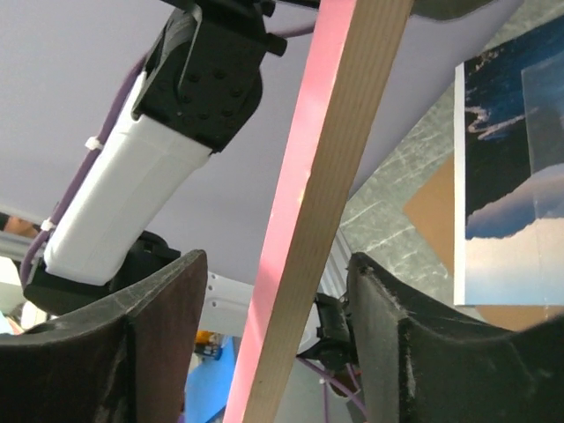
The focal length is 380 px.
[request] What depth would a depth sensor at the camera report for point <189, 322>, in cm?
[reply] ~13 cm
[request] Of point <146, 112> and point <394, 379>, which one is farther from the camera?
[reply] point <146, 112>
[request] What's the front-to-back distance from point <289, 209> to point <286, 137>, relative to the camera, in cm?
[reply] ~56 cm
[request] Quick check: how far is point <189, 322> from point <146, 112>, in cm?
[reply] ~14 cm
